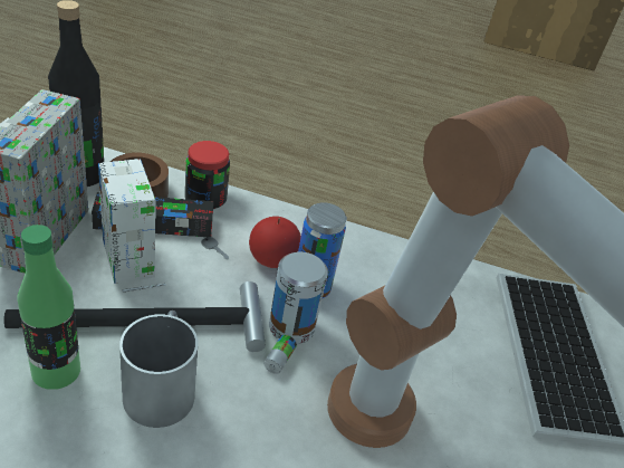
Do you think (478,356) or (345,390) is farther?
(478,356)

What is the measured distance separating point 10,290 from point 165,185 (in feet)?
0.984

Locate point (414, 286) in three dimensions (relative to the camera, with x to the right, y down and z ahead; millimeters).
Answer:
(104, 53, 700)

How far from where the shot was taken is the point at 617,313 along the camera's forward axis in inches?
21.15

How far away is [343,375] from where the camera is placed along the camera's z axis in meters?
0.894

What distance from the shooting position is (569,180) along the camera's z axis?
21.91 inches

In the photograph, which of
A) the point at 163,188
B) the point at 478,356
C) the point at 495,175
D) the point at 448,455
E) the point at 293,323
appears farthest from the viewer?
the point at 163,188

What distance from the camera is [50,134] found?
0.921 meters

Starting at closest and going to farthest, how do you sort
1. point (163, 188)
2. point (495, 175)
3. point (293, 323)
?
point (495, 175)
point (293, 323)
point (163, 188)

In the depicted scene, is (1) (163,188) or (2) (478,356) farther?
(1) (163,188)

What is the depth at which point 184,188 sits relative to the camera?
47.09 inches

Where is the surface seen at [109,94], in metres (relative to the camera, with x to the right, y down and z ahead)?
(-0.822, -0.568, 2.800)

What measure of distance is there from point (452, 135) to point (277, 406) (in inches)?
18.14

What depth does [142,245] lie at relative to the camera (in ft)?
3.192

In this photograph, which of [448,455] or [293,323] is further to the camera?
[293,323]

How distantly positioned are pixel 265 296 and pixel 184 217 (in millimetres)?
184

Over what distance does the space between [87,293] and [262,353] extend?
26.7 centimetres

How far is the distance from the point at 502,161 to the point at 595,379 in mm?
562

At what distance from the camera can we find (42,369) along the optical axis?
2.712ft

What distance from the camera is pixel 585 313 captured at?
42.78 inches

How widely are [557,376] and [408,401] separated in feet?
0.792

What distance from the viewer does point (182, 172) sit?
4.032 feet

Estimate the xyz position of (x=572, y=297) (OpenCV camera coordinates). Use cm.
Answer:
(41.3, 10.1, 110.5)
